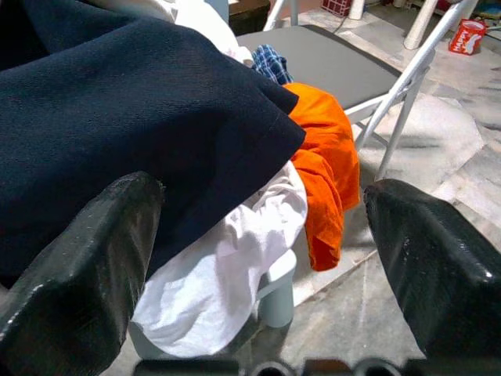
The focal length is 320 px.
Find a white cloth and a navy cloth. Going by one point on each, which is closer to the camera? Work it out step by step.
White cloth: at (197, 301), depth ~ 20.1 cm
Navy cloth: at (110, 95), depth ~ 12.7 cm
Compare the depths: 12.7 < 20.1
Closer: navy cloth
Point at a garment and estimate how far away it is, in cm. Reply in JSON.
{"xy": [326, 160], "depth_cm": 30.4}
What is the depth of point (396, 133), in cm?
82.7
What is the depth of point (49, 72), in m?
0.121
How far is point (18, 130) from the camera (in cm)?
11.4
